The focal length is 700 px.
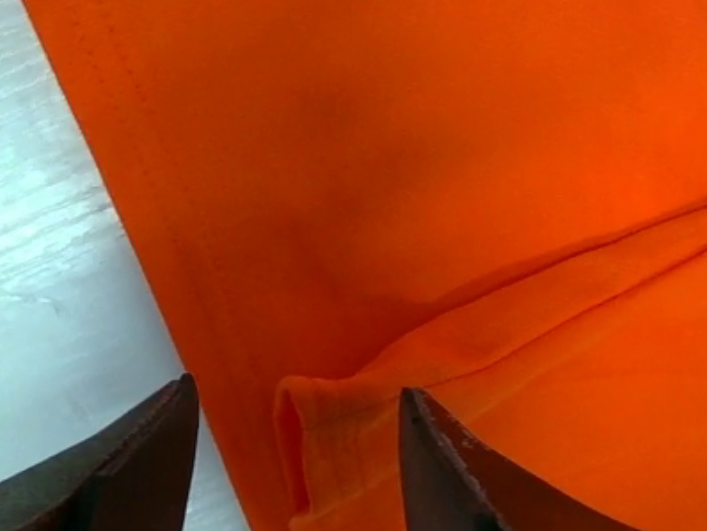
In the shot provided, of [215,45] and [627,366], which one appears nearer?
[215,45]

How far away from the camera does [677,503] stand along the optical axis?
0.701ft

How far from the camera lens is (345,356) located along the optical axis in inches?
7.40

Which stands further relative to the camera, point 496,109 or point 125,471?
point 496,109

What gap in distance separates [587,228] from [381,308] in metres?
0.062

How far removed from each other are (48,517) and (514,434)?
0.151m

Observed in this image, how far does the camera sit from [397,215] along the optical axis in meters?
0.186

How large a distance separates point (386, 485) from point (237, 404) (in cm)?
4.5

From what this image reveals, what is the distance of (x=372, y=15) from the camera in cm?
17.8

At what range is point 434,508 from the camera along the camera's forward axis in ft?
0.325

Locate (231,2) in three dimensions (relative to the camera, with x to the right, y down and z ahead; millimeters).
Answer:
(-30, -63, 172)

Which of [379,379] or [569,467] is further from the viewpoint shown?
[569,467]

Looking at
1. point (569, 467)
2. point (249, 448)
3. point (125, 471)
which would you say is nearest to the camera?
point (125, 471)

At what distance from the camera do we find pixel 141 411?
0.122 metres

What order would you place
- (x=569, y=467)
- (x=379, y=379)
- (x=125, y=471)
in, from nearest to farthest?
(x=125, y=471), (x=379, y=379), (x=569, y=467)

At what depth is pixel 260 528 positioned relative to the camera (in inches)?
7.38

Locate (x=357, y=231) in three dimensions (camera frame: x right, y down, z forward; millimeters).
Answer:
(1, -9, 185)

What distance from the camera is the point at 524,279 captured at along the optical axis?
0.636ft

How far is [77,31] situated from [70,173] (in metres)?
0.033

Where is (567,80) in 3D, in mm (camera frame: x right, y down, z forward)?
(57, -49, 191)

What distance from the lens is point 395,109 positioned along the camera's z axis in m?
0.183

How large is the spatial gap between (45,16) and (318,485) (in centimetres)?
12.8

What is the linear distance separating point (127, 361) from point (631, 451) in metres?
0.149
